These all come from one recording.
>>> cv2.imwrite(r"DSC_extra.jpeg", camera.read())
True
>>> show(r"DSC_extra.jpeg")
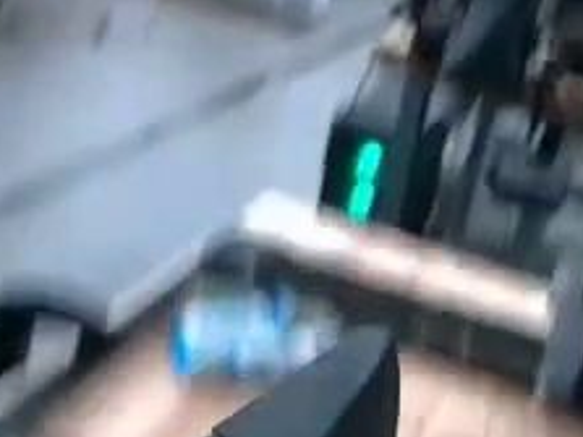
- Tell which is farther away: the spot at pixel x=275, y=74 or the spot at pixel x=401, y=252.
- the spot at pixel x=275, y=74
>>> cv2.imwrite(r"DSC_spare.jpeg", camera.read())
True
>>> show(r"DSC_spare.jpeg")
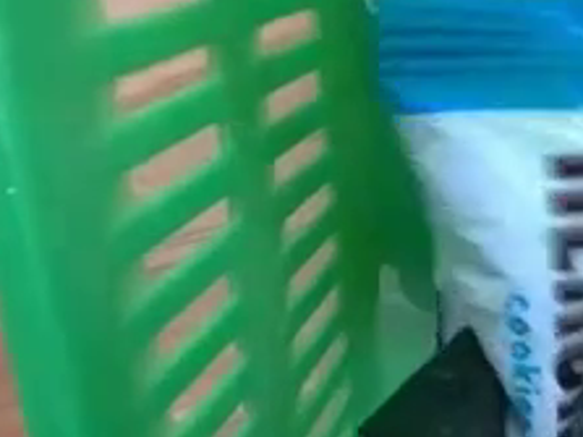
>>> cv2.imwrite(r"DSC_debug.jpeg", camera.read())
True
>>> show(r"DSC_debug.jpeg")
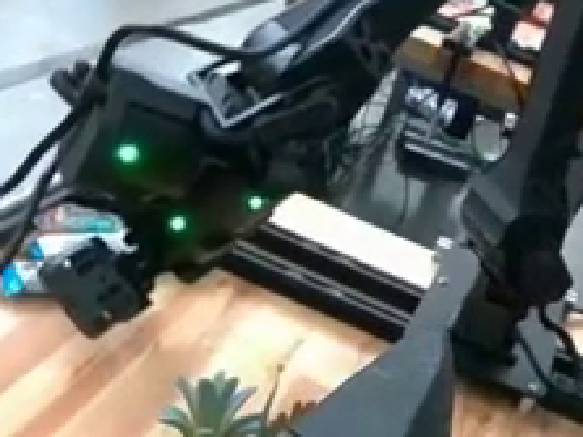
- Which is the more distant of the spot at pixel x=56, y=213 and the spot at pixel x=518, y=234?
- the spot at pixel x=56, y=213
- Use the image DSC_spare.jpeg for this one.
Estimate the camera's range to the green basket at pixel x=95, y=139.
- 0.2 feet
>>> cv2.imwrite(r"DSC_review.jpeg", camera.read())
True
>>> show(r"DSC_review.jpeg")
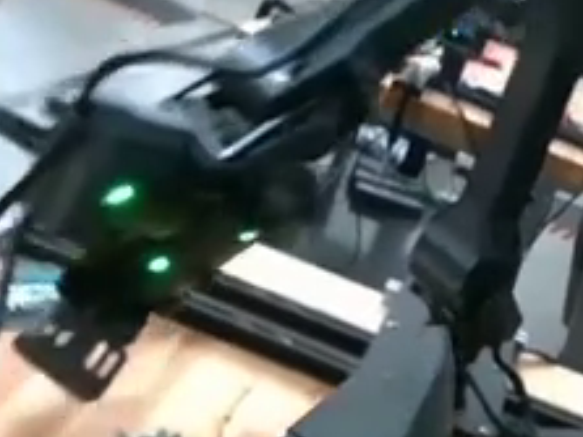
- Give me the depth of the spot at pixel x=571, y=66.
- 1.9 feet
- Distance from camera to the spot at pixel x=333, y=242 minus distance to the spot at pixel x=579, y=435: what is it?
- 6.6 feet
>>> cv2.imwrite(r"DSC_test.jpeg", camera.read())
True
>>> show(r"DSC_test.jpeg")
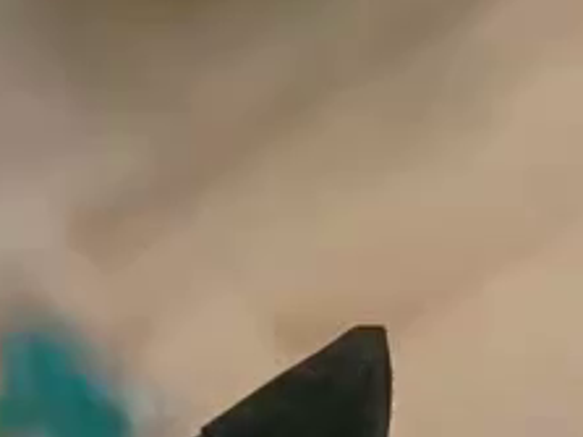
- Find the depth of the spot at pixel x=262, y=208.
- 0.8 feet
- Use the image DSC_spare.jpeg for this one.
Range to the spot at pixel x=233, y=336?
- 0.3 feet
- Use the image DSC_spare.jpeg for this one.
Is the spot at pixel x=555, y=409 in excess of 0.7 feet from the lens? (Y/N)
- N
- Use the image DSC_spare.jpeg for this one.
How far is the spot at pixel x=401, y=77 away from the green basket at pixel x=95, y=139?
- 0.1 feet
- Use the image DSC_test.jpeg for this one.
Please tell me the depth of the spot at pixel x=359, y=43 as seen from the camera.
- 0.7 feet
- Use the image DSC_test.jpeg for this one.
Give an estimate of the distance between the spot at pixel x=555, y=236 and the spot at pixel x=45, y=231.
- 0.5 feet
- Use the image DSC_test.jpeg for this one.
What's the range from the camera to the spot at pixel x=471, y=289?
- 0.9 feet
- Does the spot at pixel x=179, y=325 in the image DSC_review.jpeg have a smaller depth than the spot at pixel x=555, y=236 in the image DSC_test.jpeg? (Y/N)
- N
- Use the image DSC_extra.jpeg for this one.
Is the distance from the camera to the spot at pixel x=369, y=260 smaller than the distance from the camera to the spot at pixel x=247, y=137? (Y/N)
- Y
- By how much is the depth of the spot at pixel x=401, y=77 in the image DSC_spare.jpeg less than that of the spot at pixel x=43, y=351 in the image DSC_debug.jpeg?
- 1.7 feet
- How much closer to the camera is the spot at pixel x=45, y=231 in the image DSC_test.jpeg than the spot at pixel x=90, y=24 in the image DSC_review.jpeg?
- 13.5 feet
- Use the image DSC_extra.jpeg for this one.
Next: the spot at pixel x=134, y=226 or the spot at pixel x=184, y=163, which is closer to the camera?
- the spot at pixel x=134, y=226
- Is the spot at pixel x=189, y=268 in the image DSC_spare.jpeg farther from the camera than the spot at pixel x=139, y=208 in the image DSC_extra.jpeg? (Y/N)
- N
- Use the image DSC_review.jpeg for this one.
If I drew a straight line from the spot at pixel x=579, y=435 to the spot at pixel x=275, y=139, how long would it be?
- 1.3 feet
